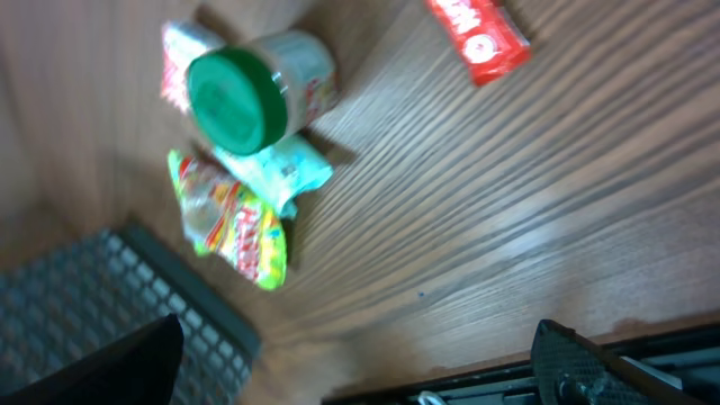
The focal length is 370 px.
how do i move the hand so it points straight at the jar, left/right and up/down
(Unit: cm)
5.5 cm left, 4.5 cm up
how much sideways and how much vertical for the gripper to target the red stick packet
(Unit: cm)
7.3 cm right, 6.6 cm up
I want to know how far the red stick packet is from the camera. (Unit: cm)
19.5 cm
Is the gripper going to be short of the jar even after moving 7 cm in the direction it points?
Yes
